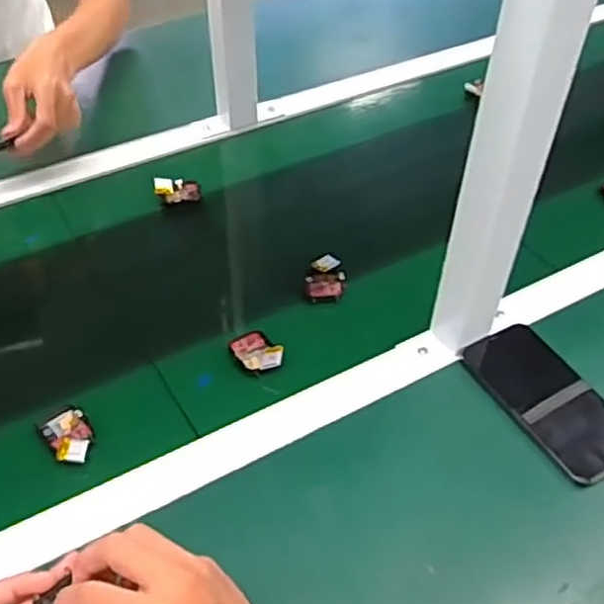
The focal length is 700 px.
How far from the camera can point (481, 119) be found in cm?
49.3

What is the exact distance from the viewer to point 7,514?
1.738 ft

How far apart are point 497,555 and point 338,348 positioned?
0.23 metres

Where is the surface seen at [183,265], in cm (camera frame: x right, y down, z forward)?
(-22.8, -6.8, 134.8)

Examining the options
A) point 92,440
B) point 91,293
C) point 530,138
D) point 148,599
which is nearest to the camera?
point 148,599

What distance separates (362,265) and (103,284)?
1.842 feet

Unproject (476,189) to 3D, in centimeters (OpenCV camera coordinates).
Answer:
(12.9, -8.2, 52.4)

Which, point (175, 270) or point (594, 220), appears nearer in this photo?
point (594, 220)

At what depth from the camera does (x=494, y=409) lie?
57.4cm

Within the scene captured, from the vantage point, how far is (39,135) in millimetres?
760

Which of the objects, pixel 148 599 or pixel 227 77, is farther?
pixel 227 77

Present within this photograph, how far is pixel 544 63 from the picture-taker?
1.448 ft

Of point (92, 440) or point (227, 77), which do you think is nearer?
point (92, 440)

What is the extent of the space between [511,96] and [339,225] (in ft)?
1.80

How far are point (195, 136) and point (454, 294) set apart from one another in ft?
1.40

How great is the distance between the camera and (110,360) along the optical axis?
138.9 cm

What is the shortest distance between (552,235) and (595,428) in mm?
287

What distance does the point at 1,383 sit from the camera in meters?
1.31

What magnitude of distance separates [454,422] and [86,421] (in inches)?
11.95

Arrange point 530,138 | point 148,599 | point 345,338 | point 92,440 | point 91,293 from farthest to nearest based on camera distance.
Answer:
point 91,293 > point 345,338 > point 92,440 > point 530,138 > point 148,599

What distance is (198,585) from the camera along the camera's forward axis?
383 millimetres

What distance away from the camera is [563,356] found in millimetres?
616

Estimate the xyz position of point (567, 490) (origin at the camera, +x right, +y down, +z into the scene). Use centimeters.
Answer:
(20.5, 14.6, 52.7)
